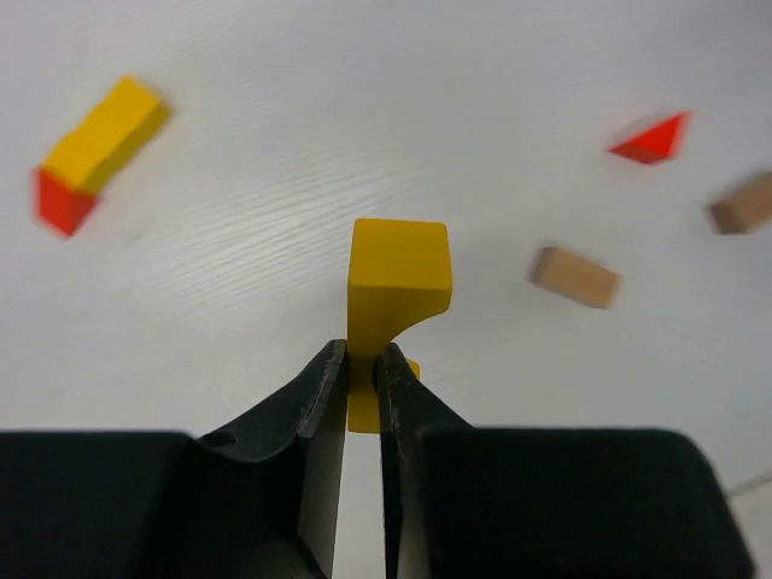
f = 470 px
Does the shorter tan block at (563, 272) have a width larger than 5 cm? Nope
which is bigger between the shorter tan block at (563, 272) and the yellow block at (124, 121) The yellow block
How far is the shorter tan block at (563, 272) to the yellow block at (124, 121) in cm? Around 28.5 cm
